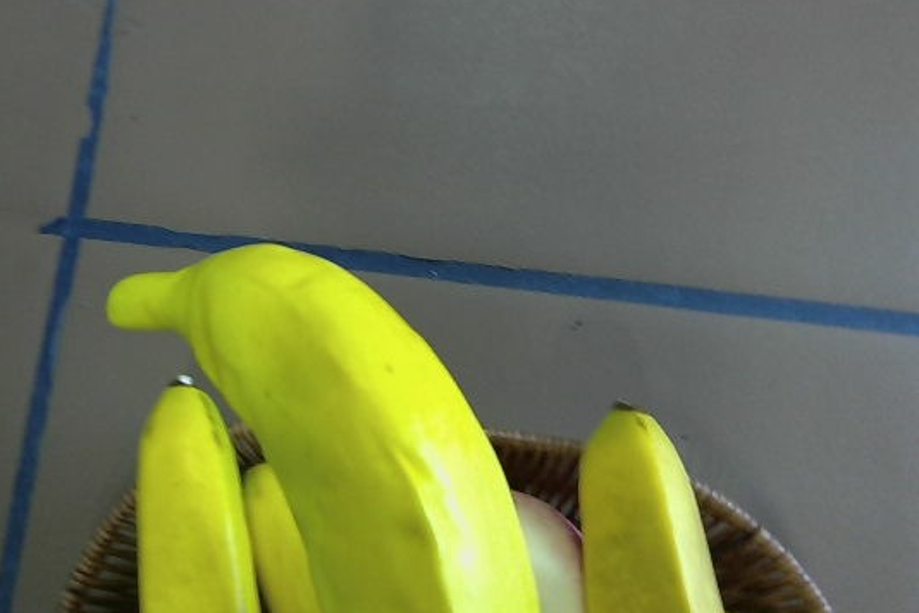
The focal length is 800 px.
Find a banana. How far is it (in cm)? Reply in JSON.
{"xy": [374, 441], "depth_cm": 13.1}
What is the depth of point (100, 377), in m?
0.377
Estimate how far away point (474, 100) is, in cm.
37.7
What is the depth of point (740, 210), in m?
0.356
